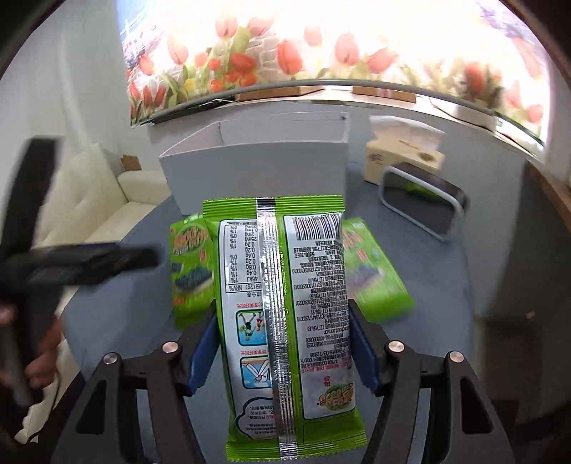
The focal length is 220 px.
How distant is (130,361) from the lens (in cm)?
6.2

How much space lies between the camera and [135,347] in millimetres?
198

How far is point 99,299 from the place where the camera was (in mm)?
254

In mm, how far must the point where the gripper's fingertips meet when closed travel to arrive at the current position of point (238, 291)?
41

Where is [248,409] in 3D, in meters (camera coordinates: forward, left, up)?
(0.082, 0.015, -0.077)

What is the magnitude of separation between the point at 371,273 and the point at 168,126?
92.3cm

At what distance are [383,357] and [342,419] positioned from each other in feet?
0.15

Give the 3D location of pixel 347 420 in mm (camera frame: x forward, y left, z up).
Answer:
(79, -33, -86)

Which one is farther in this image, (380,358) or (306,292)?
(306,292)

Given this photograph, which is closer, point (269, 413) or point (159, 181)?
point (269, 413)

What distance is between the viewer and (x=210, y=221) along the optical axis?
109 millimetres

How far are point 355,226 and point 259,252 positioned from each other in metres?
0.20

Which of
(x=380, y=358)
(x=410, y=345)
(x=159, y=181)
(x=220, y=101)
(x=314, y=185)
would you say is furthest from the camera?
(x=159, y=181)

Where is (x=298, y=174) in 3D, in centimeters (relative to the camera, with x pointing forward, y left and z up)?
(26.1, -2.1, 8.9)

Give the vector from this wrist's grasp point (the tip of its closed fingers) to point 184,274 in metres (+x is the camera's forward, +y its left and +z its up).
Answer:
(0.103, 0.112, 0.004)

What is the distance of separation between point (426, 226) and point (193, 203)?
0.37 m

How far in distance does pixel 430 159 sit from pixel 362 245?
0.20 m

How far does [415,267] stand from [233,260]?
0.743 ft

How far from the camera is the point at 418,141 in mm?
286

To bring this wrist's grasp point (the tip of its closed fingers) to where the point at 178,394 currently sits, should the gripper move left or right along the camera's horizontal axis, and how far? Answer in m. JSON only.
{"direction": "left", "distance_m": 0.033}

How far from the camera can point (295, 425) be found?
79 mm

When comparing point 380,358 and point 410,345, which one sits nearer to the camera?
point 380,358

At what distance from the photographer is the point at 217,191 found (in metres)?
0.32

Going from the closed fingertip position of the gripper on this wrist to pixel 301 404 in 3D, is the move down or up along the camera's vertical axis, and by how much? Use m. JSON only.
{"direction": "down", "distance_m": 0.037}

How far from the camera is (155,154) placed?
88.2cm

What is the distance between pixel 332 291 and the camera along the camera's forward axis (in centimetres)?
9.8

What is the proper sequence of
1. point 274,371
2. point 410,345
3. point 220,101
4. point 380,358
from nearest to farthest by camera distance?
point 380,358 → point 274,371 → point 410,345 → point 220,101
